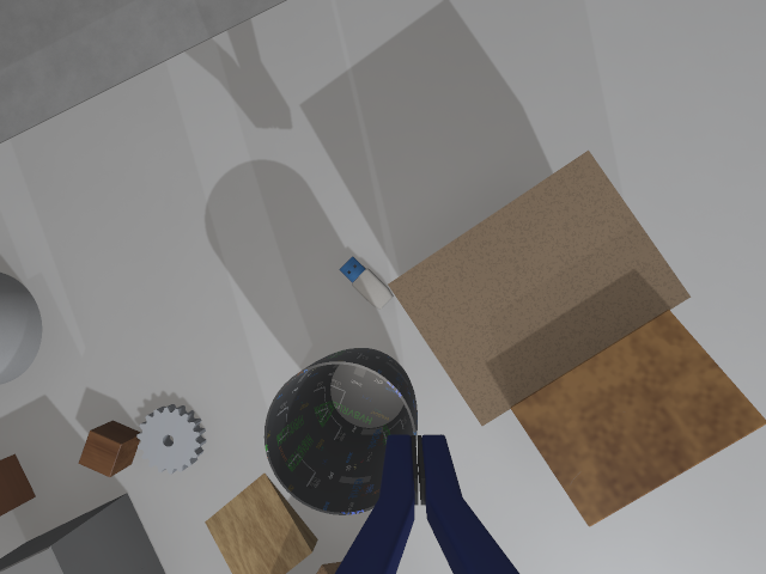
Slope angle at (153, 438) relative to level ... 0°
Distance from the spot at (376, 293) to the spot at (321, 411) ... 7.8 cm
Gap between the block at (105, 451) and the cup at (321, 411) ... 12.6 cm
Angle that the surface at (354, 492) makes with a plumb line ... 1°
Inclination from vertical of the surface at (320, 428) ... 8°
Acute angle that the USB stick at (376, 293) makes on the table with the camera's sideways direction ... 44°
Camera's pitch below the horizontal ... 84°
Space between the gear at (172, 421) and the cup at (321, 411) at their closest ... 8.5 cm
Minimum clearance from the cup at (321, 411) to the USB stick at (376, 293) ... 2.5 cm
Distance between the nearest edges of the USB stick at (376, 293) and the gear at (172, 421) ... 13.5 cm
